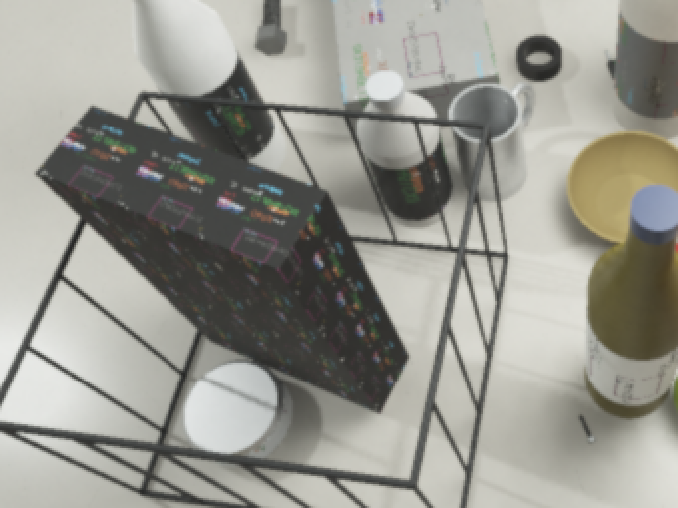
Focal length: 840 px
The camera depth at the bottle seen at (x=190, y=52) is 725 millimeters.
The nearer to the camera, of point (x=495, y=100) and point (x=24, y=200), is point (x=495, y=100).
Along the camera's viewing axis, point (x=527, y=70) is 860 millimeters out.
From the lens, point (x=527, y=94) is about 782 millimeters away.
In camera coordinates, point (x=216, y=82) has a depth of 759 millimeters.
The camera depth at point (x=347, y=162) is 879 millimeters.
